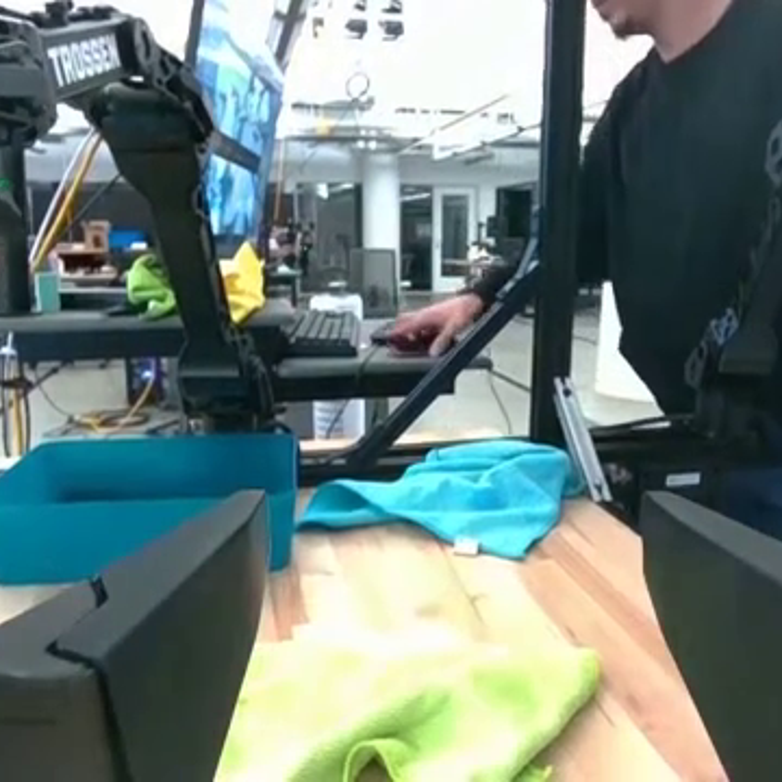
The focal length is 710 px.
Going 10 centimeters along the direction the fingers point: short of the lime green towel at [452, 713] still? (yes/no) Yes.
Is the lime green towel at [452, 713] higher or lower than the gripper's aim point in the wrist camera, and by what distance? Down by 24.7 centimeters.
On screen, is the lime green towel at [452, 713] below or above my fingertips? Below.
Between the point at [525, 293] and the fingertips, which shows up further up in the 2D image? The point at [525, 293].
